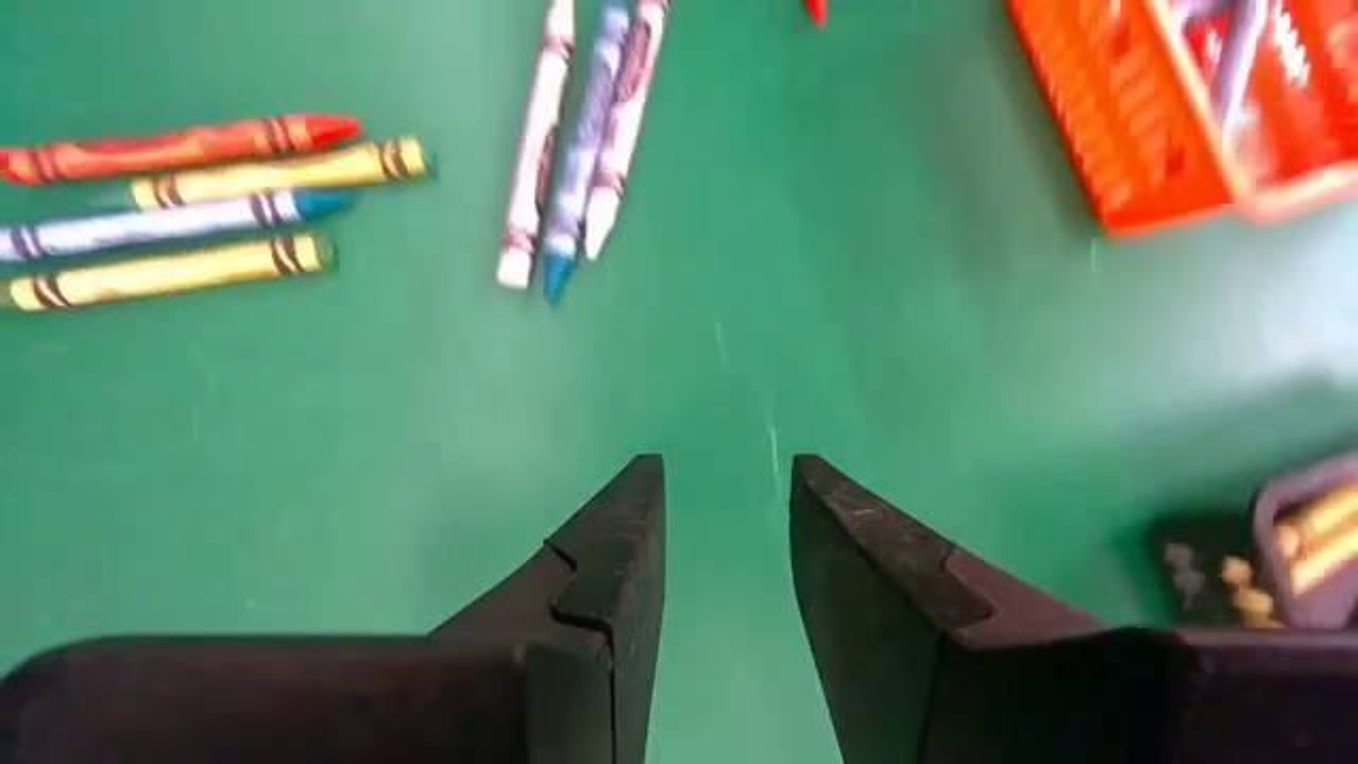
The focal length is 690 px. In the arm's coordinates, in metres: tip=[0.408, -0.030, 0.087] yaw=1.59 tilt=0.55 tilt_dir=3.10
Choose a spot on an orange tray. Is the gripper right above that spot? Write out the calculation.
Orange tray: pixel (1125, 66)
Spot straight below the gripper: (701, 501)
Offset right in the image ≈ 0.110 m
Offset up in the image ≈ 0.112 m
Image right, in the arm's axes = (cos(yaw), sin(yaw)) = (cos(1.59), sin(1.59)) = (-0.019, 1.000)
Image up, in the arm's axes = (-sin(yaw), cos(yaw)) = (-1.000, -0.019)
Move = offset right · image right + offset up · image up = 0.110 · (-0.019, 1.000) + 0.112 · (-1.000, -0.019) = (-0.114, 0.108) m
Goal = tip + move = (0.408, -0.030) + (-0.114, 0.108) = (0.294, 0.078) m
Length of the move = √((-0.114)² + 0.108²) = 0.157 m
Lined up (within 0.02 m)? 0.157 ≥ 0.02, so no
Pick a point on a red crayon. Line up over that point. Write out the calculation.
Red crayon: pixel (73, 160)
Spot straight below the gripper: (701, 501)
Offset right in the image ≈ -0.172 m
Offset up in the image ≈ 0.089 m
Image right, in the arm's axes = (cos(yaw), sin(yaw)) = (cos(1.59), sin(1.59)) = (-0.019, 1.000)
Image up, in the arm's axes = (-sin(yaw), cos(yaw)) = (-1.000, -0.019)
Move = offset right · image right + offset up · image up = -0.172 · (-0.019, 1.000) + 0.089 · (-1.000, -0.019) = (-0.086, -0.174) m
Goal = tip + move = (0.408, -0.030) + (-0.086, -0.174) = (0.322, -0.204) m
Length of the move = √((-0.086)² + (-0.174)²) = 0.194 m
Lined up before moving (within 0.02 m)? 0.194 ≥ 0.02, so no
